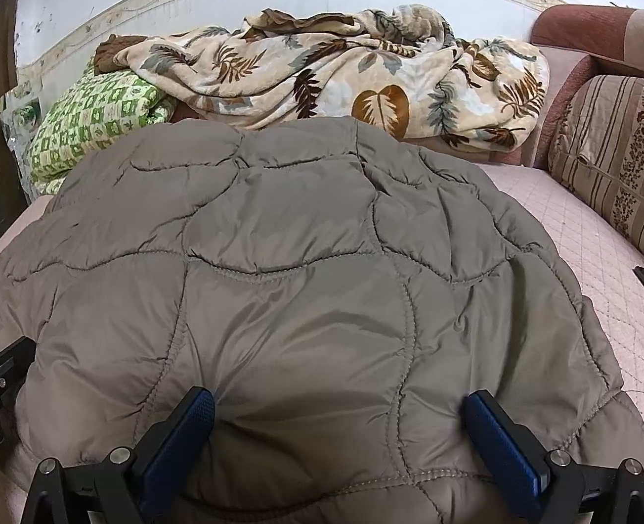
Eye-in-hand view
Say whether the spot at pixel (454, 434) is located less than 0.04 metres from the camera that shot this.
no
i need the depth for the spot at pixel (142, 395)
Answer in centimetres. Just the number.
7.9
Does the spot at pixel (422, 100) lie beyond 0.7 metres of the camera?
no
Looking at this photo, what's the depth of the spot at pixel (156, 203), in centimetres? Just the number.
14.3
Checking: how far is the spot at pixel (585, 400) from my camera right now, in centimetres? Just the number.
7.1
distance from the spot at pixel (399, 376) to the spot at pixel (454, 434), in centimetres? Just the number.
2.7
